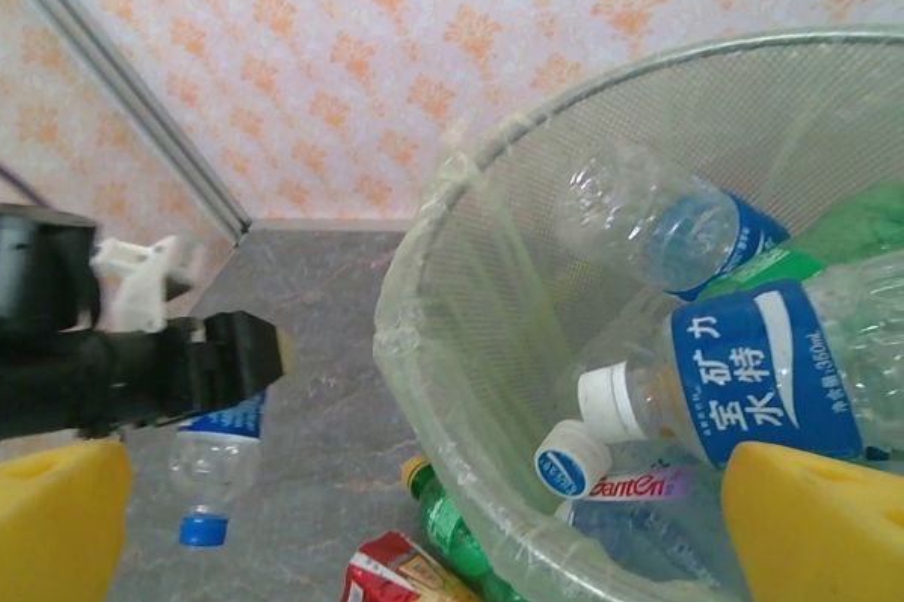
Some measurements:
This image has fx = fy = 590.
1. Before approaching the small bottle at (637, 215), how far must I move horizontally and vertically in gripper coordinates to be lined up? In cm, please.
10.2 to the right / 3.9 down
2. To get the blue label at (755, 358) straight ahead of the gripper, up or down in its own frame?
down
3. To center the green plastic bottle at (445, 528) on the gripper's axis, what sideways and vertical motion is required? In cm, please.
1.3 to the right / 28.2 down
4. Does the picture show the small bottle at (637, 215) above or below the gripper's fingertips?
Above.
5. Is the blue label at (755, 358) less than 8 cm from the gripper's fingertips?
No.
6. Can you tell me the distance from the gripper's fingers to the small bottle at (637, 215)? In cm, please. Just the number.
22.6
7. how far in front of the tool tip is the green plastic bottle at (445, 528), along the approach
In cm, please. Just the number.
21.4
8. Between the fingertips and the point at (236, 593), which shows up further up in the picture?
The fingertips.
